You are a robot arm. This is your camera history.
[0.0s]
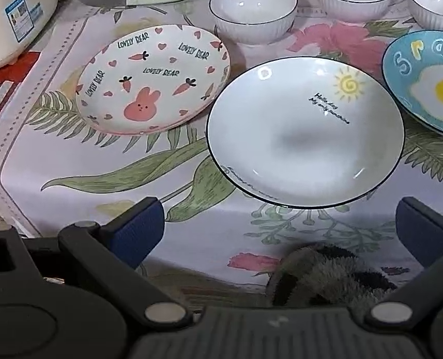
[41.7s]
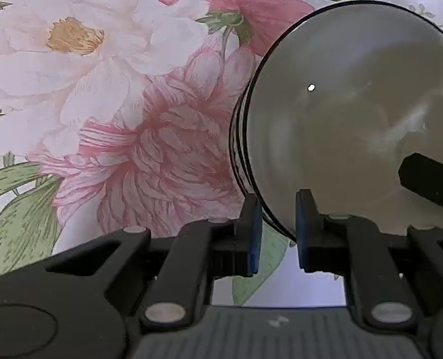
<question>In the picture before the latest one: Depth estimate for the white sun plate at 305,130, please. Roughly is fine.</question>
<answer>16in.</answer>
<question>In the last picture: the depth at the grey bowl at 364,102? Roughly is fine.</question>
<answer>7in.</answer>
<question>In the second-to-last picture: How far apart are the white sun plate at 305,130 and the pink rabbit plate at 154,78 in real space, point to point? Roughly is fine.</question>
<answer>8in.</answer>
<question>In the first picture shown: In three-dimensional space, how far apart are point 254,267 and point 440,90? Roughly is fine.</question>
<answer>13in.</answer>
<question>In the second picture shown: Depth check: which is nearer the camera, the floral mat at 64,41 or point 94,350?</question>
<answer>Point 94,350.</answer>
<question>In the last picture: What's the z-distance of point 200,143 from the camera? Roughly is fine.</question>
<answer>11in.</answer>
